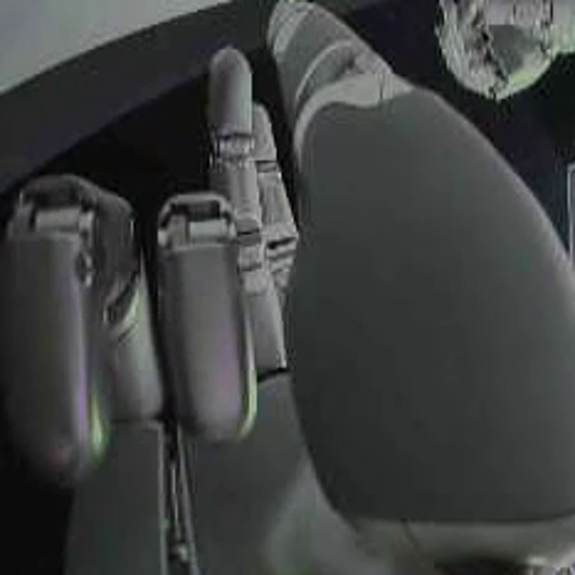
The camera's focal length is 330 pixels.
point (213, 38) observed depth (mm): 276
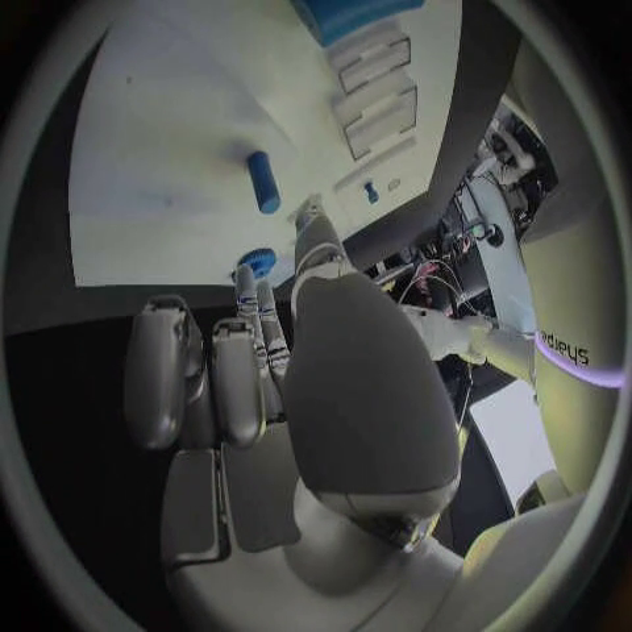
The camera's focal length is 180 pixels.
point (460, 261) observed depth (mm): 1136
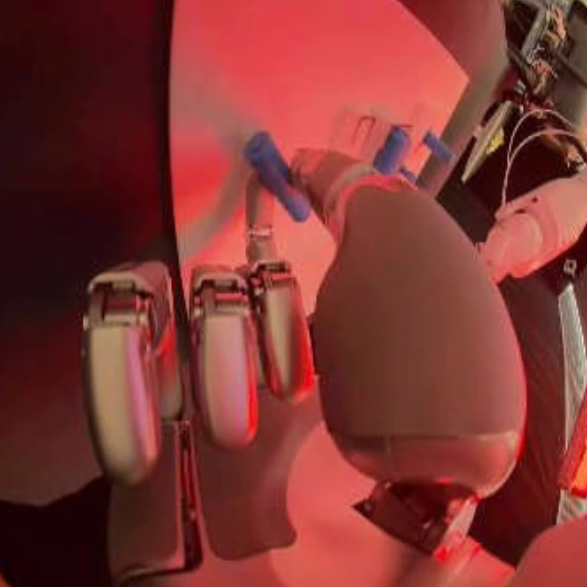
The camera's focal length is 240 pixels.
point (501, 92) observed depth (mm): 408
